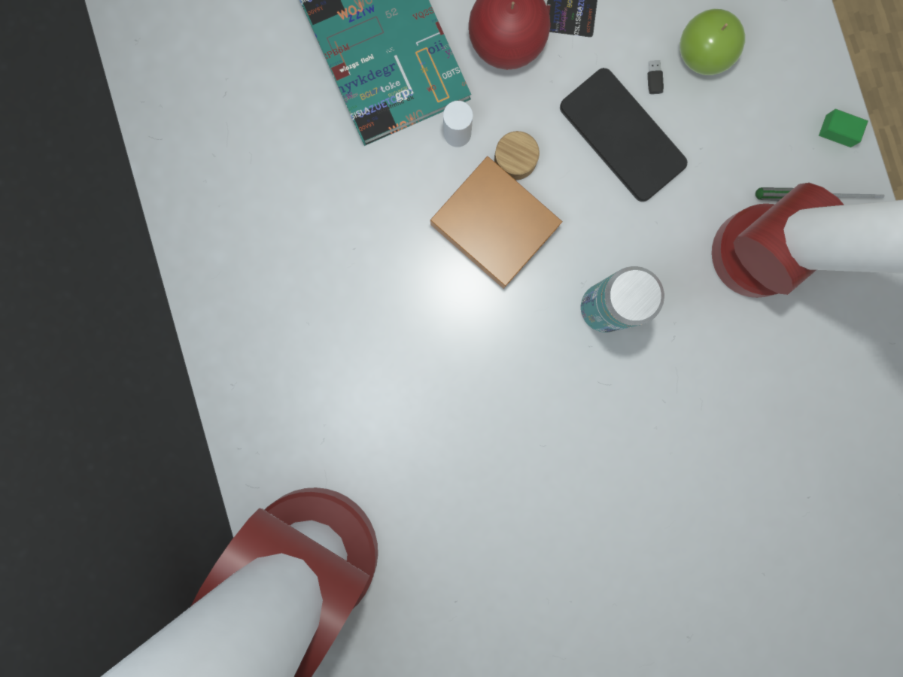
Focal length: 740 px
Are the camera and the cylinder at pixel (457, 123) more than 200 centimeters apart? No.
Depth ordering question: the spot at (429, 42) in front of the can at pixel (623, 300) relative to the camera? No.
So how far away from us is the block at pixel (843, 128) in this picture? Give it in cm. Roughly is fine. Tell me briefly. Around 78 centimeters.
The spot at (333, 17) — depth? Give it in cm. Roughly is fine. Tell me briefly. Maybe 79 centimeters.
